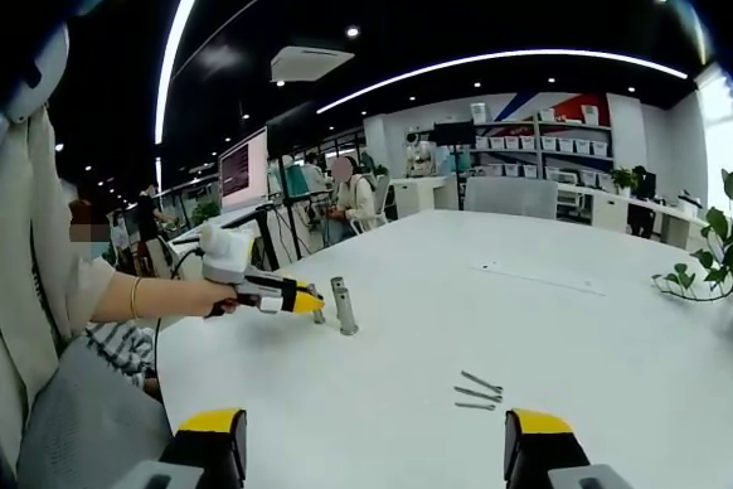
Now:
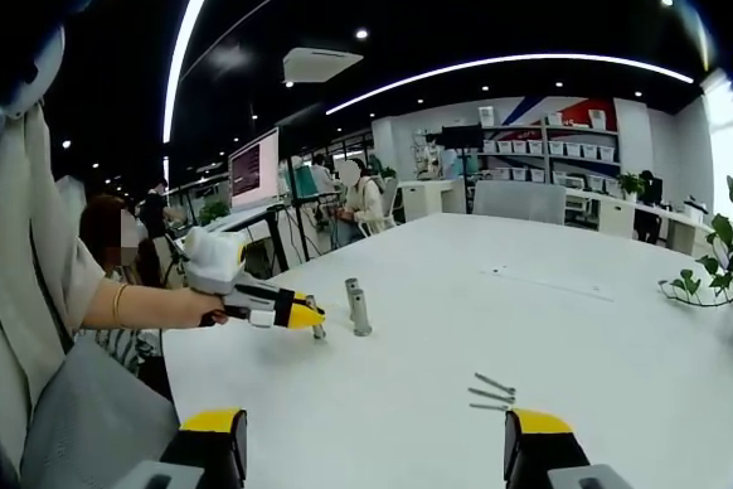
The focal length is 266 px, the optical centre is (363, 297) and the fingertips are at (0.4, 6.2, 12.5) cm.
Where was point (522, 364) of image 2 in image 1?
[510, 361]
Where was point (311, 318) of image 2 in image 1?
[313, 304]
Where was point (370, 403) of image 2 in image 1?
[358, 401]
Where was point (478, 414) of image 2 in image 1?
[466, 413]
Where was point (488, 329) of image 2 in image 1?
[476, 326]
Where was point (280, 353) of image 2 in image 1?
[272, 350]
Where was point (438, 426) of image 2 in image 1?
[425, 425]
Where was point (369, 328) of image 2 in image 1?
[355, 327]
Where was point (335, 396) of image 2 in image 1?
[324, 393]
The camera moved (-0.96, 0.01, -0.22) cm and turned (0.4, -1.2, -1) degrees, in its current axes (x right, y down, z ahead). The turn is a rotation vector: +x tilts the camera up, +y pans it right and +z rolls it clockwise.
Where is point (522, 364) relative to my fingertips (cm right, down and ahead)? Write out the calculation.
Same point in image 1: (510, 361)
Lens distortion: too large to triangulate
Estimated depth ≈ 26.2 cm
Right of the camera ≈ 18.3 cm
Down from the camera ≈ 7.9 cm
From the fingertips = (right, down, depth) − fingertips = (18.3, 7.9, 26.2) − (0.4, 6.2, 12.5) = (17.9, 1.7, 13.7) cm
Between the fingers? no
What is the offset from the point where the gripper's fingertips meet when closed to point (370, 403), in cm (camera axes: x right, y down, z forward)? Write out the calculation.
Same point in image 1: (358, 401)
Lens distortion: small
Corrected for the turn = (358, 401) rotated by (-0.4, 1.2, 1) degrees = (362, 403)
Shift in x = 362 − 370 = -8 px, too small to triangulate
Estimated depth ≈ 25.8 cm
Right of the camera ≈ 0.7 cm
Down from the camera ≈ 11.0 cm
From the fingertips = (right, down, depth) − fingertips = (0.7, 11.0, 25.8) − (0.4, 6.2, 12.5) = (0.3, 4.8, 13.3) cm
Between the fingers? no
